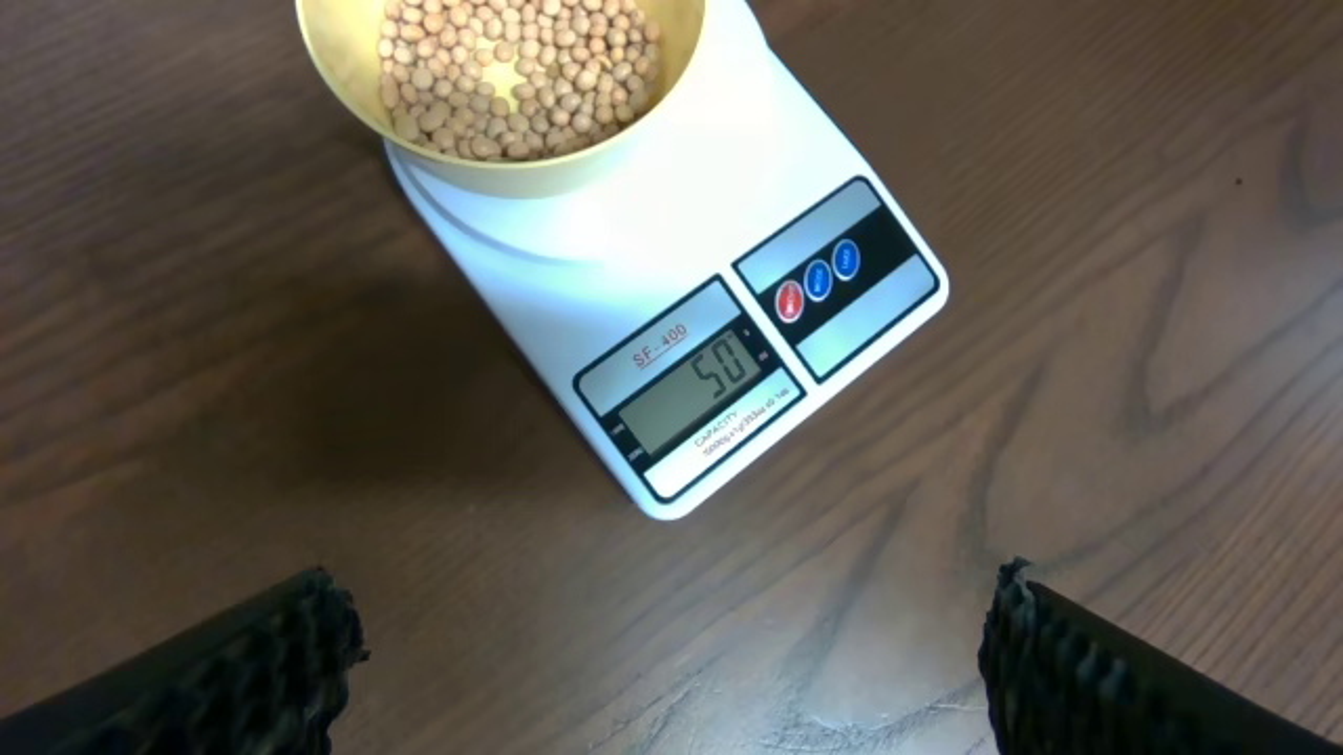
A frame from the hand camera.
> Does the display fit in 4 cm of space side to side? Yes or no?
yes
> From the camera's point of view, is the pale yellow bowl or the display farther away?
the display
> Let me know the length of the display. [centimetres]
roughly 5.0 cm
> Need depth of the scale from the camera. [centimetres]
roughly 24.7 cm
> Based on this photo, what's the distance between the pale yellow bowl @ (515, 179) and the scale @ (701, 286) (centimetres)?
roughly 8.0 cm
